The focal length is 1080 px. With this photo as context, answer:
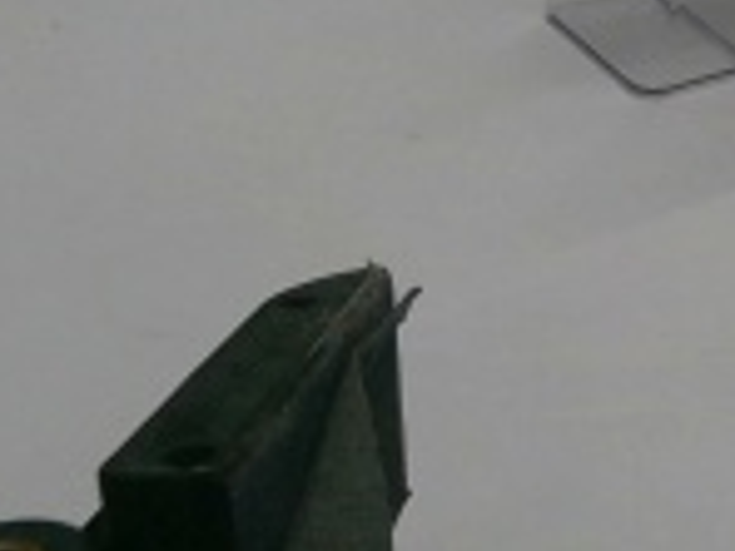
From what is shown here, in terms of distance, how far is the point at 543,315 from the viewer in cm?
24.8

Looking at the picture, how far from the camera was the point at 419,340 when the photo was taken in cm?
24.4

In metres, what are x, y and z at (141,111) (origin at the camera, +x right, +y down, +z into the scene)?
(-0.058, -0.044, 0.314)

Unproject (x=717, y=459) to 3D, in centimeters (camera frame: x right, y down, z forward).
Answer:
(7.2, 3.8, 21.4)

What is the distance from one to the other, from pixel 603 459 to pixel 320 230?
95mm

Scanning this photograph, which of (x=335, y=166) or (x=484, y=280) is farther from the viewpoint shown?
(x=335, y=166)

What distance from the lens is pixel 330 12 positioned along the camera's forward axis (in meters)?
0.354

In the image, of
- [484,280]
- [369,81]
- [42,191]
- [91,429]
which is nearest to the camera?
[91,429]

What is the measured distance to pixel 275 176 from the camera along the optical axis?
0.291m

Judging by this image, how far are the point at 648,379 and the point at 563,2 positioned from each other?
0.154 metres

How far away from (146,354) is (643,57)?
17.0 cm

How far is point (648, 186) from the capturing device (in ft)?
0.928

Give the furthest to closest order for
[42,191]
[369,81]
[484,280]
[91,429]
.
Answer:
[369,81] > [42,191] > [484,280] > [91,429]

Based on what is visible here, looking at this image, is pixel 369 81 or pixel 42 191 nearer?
pixel 42 191

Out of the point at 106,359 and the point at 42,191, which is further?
the point at 42,191

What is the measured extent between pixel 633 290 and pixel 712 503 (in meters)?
0.064

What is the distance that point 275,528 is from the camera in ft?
0.253

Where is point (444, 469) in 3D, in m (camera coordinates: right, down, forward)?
(0.016, 0.039, 0.217)

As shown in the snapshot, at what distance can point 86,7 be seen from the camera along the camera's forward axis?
0.357 m

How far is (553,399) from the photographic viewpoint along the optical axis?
229 millimetres

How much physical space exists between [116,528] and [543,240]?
8.08 inches

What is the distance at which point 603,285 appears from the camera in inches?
10.04

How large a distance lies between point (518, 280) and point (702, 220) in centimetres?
5.5
